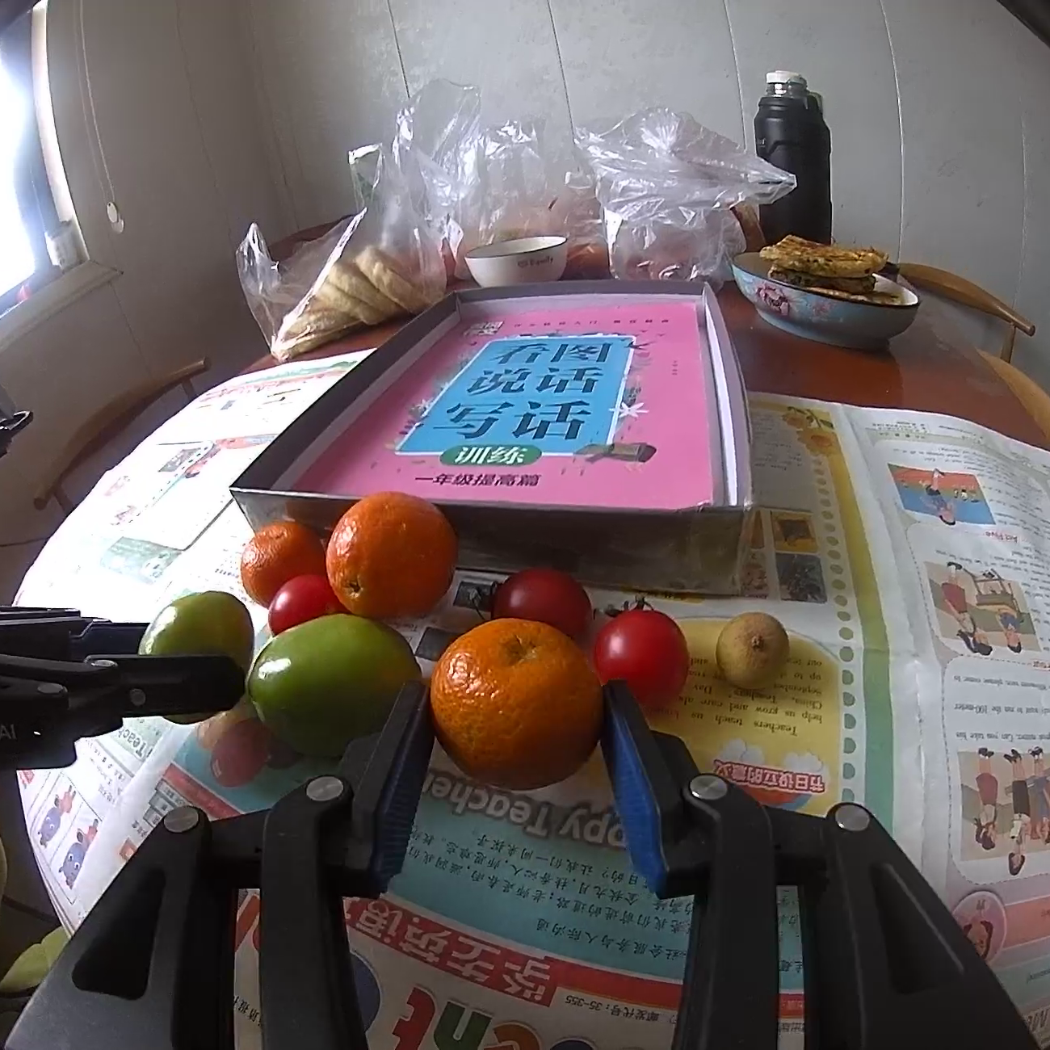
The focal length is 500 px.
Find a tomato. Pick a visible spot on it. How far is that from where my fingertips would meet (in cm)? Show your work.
Where the fingertips would meet: pixel (522, 701), depth ≈ 12.9 cm
Tomato: pixel (643, 650), depth ≈ 13.3 cm
Ahead = object depth - fingertip depth = 13.3 - 12.9 = 0.4 cm
Right of the fingertips ≈ 3.3 cm
Down from the fingertips ≈ -1.3 cm
Distance = √(ahead² + right² + down²) = √(0.4² + 3.3² + (-1.3)²) = 3.6 cm
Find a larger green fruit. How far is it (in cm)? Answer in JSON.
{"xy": [324, 683], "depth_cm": 12.8}
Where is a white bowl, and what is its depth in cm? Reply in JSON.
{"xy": [526, 260], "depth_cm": 43.3}
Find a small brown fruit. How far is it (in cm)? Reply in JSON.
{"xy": [750, 643], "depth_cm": 13.1}
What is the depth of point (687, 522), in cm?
14.6
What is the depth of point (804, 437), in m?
0.233
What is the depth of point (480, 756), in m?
0.101
